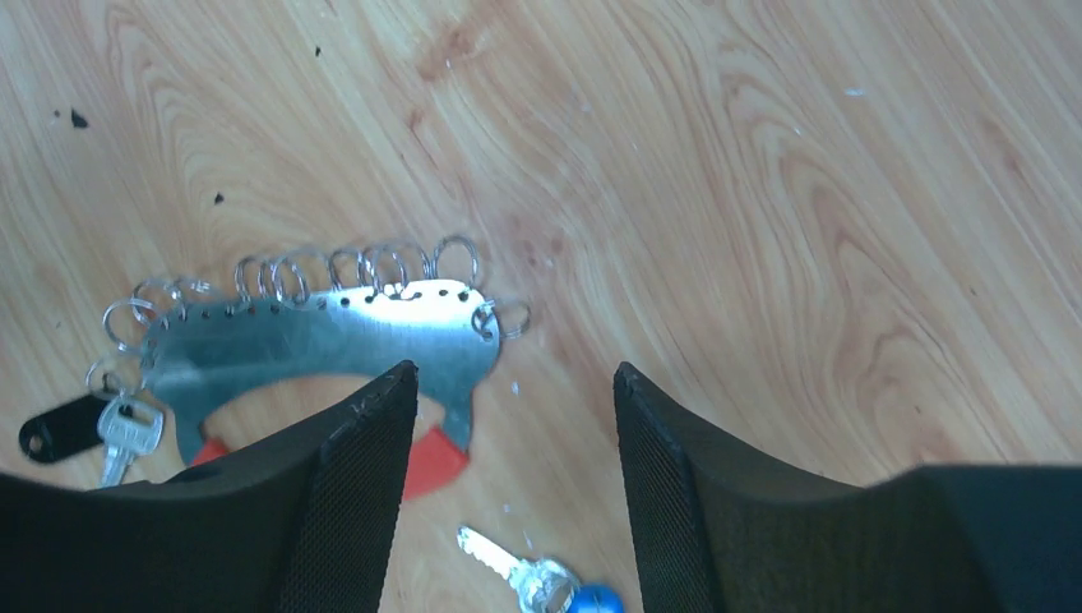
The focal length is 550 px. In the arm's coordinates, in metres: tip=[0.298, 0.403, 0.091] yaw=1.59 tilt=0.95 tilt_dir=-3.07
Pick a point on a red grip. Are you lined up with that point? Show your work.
Red grip: pixel (438, 459)
Where the gripper would land if lowered vertically: (533, 367)
Offset right in the image: about -0.038 m
Offset up in the image: about -0.036 m
Image right, in the arm's axes = (cos(yaw), sin(yaw)) = (cos(1.59), sin(1.59)) = (-0.019, 1.000)
Image up, in the arm's axes = (-sin(yaw), cos(yaw)) = (-1.000, -0.019)
Move = offset right * image right + offset up * image up = -0.038 * (-0.019, 1.000) + (-0.036) * (-1.000, -0.019) = (0.037, -0.037) m
Goal = tip + move = (0.298, 0.403) + (0.037, -0.037) = (0.335, 0.366) m
Distance to move = sqrt(0.037^2 + (-0.037)^2) = 0.052 m
Lined up (within 0.02 m)? 0.052 >= 0.02, so no
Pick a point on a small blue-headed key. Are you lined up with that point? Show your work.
Small blue-headed key: pixel (550, 590)
Where the gripper would land if lowered vertically: (533, 367)
Offset right in the image: about 0.006 m
Offset up in the image: about -0.087 m
Image right, in the arm's axes = (cos(yaw), sin(yaw)) = (cos(1.59), sin(1.59)) = (-0.019, 1.000)
Image up, in the arm's axes = (-sin(yaw), cos(yaw)) = (-1.000, -0.019)
Move = offset right * image right + offset up * image up = 0.006 * (-0.019, 1.000) + (-0.087) * (-1.000, -0.019) = (0.087, 0.008) m
Goal = tip + move = (0.298, 0.403) + (0.087, 0.008) = (0.385, 0.411) m
Distance to move = sqrt(0.087^2 + 0.008^2) = 0.087 m
Lined up (within 0.02 m)? 0.087 >= 0.02, so no
